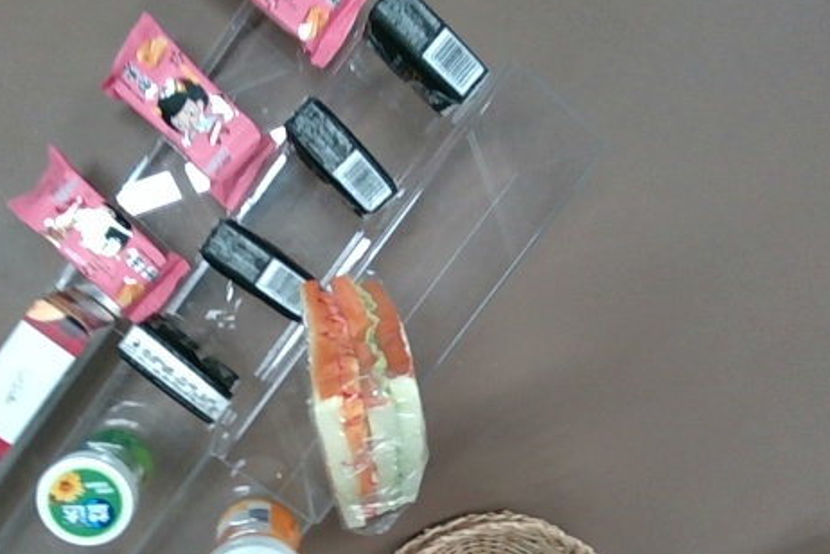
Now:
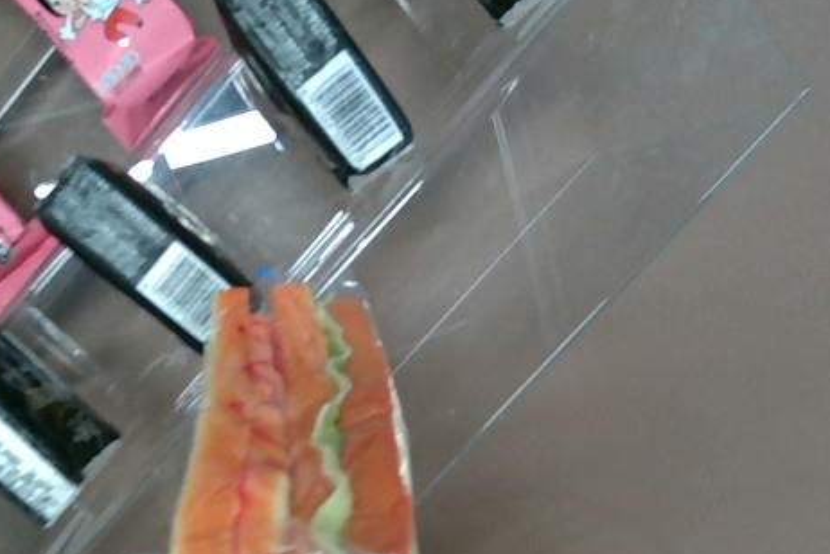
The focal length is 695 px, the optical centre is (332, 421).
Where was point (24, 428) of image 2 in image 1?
[198, 370]
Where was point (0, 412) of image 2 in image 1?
[185, 361]
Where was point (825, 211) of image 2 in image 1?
[674, 196]
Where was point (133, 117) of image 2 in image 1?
[226, 186]
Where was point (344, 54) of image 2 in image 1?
[356, 151]
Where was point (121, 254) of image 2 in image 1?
[246, 269]
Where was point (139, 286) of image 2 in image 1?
[257, 285]
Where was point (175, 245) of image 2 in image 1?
[274, 261]
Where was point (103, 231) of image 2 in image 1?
[236, 257]
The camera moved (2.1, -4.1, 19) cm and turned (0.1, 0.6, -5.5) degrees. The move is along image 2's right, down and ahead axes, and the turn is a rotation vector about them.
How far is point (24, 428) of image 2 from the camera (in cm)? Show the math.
In image 1: (198, 370)
Lens distortion: small
Without the rotation = (198, 370) rotated by (-0.1, -0.6, 5.5) degrees = (196, 358)
Parallax in x = 196 − 24 = 172 px
Pixels from centre = 196 − 332 = -136 px
Depth = (focal length × move right − pixels from centre × move ahead) / parallax = (695 × 2.1 − (-136) × 19) / 172 = (1459.5 − (-2584)) / 172 = 4043.5 / 172 = 23.5 cm
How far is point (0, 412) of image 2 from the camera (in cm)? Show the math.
In image 1: (185, 361)
Lens distortion: small
Without the rotation = (185, 361) rotated by (-0.1, -0.6, 5.5) degrees = (184, 348)
Parallax in x = 184 − 0 = 184 px
Pixels from centre = 184 − 332 = -148 px
Depth = (focal length × move right − pixels from centre × move ahead) / parallax = (695 × 2.1 − (-148) × 19) / 184 = (1459.5 − (-2812)) / 184 = 4271.5 / 184 = 23.2 cm
